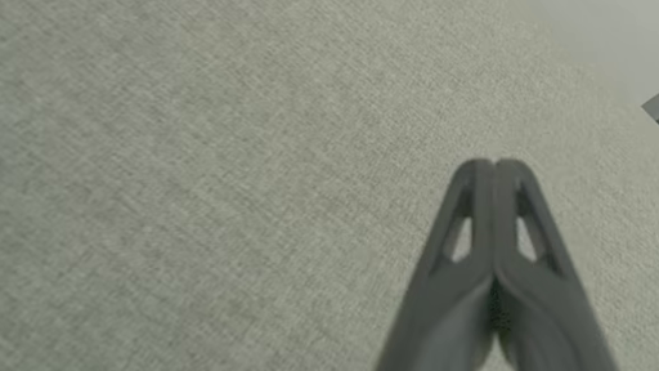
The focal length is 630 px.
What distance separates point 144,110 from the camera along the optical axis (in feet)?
0.650

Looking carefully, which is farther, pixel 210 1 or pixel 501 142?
pixel 501 142

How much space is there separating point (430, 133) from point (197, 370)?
12.7 centimetres

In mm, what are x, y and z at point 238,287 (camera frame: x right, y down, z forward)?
(-22, 27, 184)

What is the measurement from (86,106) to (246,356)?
0.260ft

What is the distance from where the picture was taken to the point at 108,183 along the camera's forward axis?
18.3 cm

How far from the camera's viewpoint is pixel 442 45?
0.961 ft

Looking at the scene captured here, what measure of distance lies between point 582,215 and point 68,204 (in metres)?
0.202

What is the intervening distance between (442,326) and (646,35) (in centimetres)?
68.9

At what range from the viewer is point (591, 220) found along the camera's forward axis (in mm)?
276

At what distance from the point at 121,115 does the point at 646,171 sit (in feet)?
0.910

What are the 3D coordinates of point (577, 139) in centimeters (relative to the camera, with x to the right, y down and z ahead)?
(12.9, -2.4, 31.5)

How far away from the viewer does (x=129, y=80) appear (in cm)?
20.1

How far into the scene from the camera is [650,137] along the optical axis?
370mm

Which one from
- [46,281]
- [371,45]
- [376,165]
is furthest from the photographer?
[371,45]

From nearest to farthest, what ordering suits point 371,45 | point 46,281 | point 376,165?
point 46,281, point 376,165, point 371,45

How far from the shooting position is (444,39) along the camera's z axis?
29.7 centimetres

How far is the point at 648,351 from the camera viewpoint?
0.815 ft

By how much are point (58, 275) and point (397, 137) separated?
12.0 cm

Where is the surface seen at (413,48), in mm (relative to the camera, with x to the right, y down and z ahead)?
(37, -61, 280)

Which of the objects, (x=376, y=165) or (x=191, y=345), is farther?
(x=376, y=165)

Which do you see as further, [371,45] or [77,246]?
[371,45]

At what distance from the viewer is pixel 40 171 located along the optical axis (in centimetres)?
17.6
